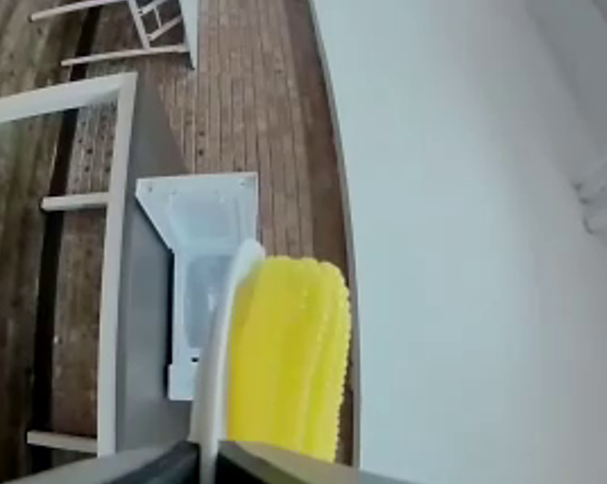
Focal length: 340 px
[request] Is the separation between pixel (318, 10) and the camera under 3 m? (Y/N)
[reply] Y
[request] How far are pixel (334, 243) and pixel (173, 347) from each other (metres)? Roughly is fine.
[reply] 0.87 m
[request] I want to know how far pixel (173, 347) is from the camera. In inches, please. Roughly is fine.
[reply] 34 in
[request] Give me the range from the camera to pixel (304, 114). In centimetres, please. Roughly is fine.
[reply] 170 cm
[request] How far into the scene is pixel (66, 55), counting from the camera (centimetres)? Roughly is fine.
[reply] 153 cm
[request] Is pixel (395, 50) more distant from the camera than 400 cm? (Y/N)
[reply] N
